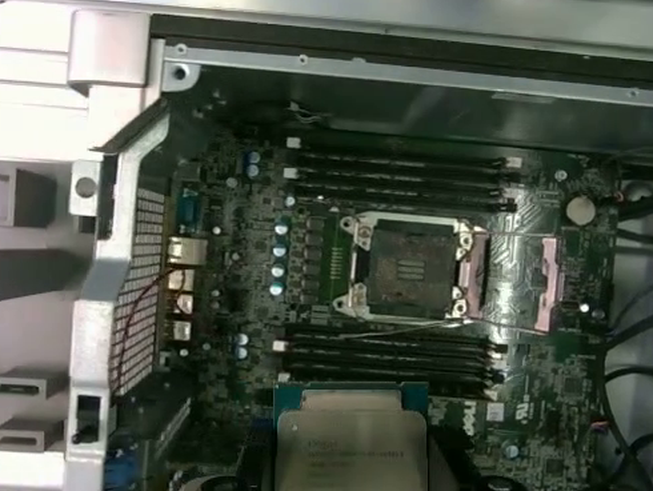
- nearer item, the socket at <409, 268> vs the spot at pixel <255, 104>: spot at pixel <255, 104>
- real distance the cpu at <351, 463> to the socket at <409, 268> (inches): 9
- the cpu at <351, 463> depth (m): 0.15
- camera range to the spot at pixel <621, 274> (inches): 15
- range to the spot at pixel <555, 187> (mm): 372
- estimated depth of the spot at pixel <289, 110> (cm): 33
